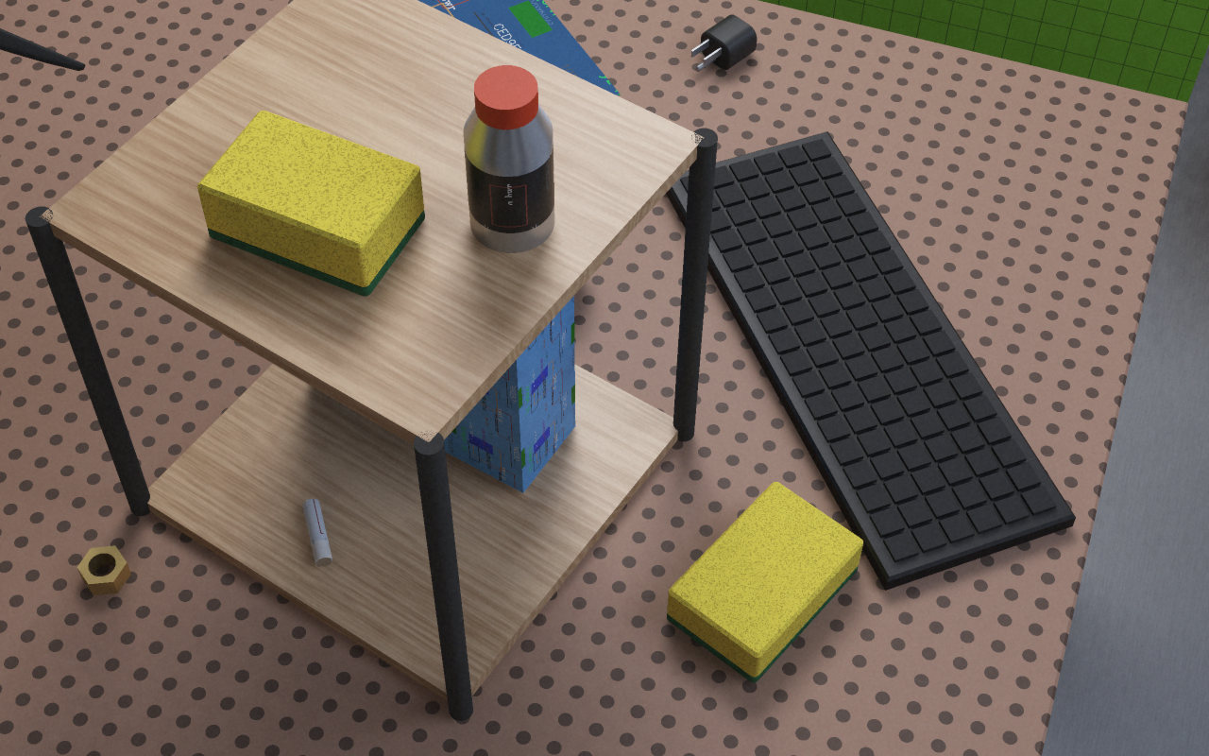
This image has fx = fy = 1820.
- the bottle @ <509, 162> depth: 86.1 cm.
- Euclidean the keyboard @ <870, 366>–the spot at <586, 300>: 19.9 cm.
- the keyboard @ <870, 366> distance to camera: 118.8 cm.
